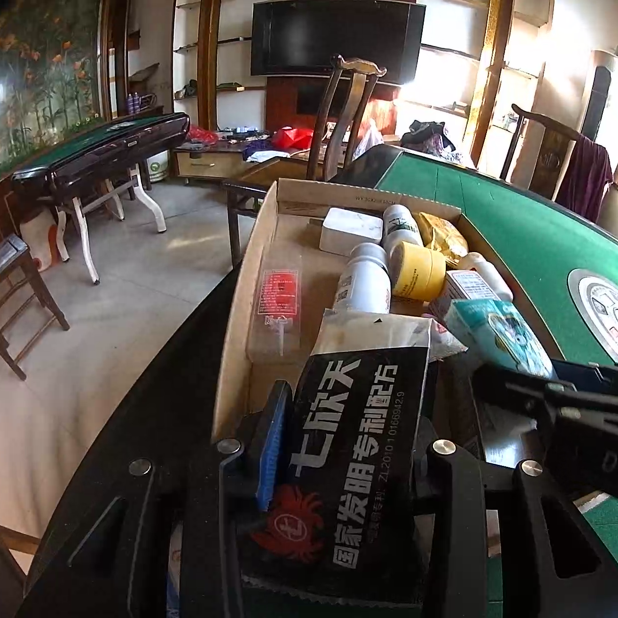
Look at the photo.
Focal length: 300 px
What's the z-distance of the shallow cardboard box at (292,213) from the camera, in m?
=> ~0.289m.
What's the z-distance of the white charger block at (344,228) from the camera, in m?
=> ~0.239m.
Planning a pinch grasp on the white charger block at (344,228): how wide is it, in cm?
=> ~4.8cm.
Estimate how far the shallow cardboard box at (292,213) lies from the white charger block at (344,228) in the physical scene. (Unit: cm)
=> ~7.8cm.
